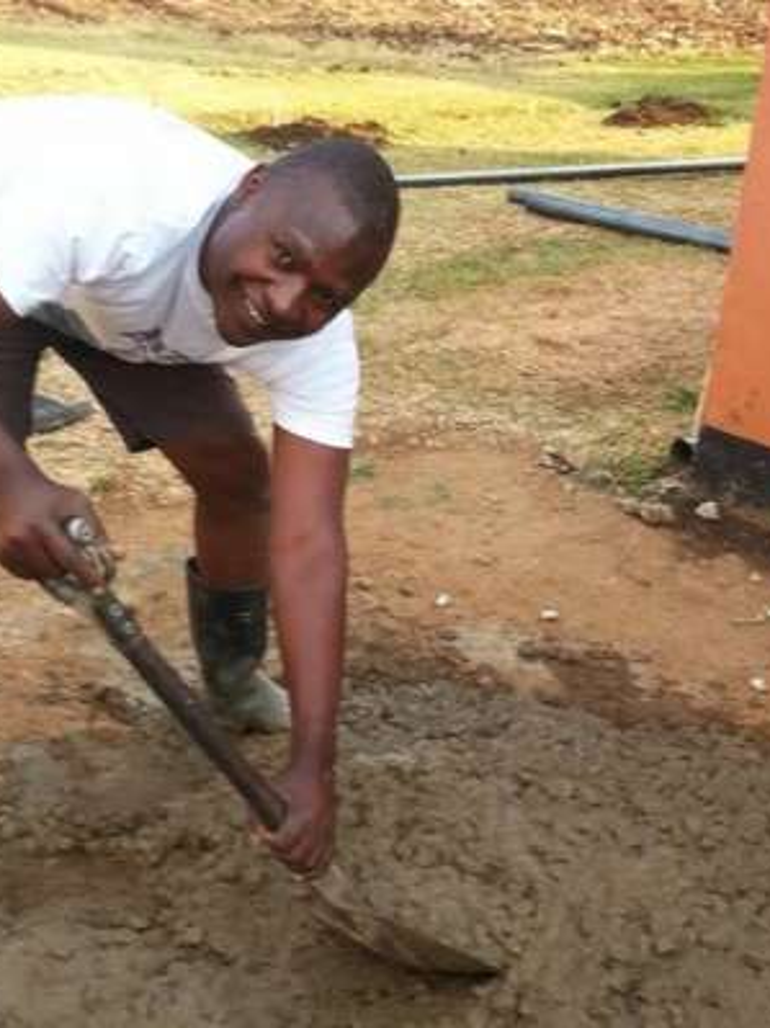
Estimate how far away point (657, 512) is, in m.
3.68
